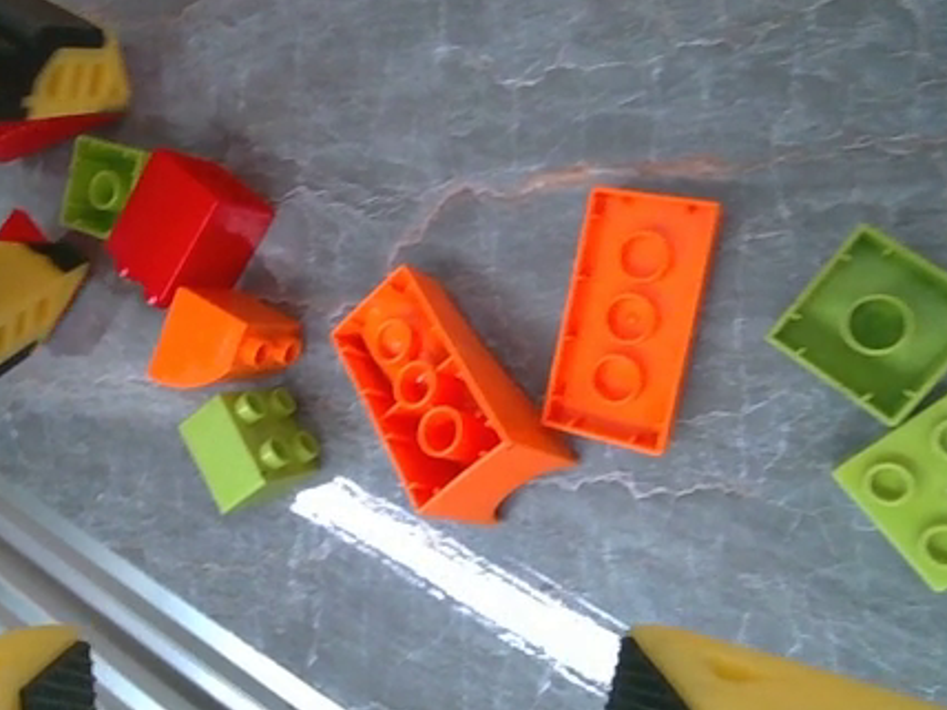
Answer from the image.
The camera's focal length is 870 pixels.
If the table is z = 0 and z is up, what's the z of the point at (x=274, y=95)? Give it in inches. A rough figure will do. 0 in
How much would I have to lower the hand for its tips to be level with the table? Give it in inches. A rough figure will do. 6 in
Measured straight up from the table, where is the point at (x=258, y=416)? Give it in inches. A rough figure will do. 1 in
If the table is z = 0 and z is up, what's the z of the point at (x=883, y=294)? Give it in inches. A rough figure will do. 1 in
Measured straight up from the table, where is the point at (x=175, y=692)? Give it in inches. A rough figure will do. 0 in
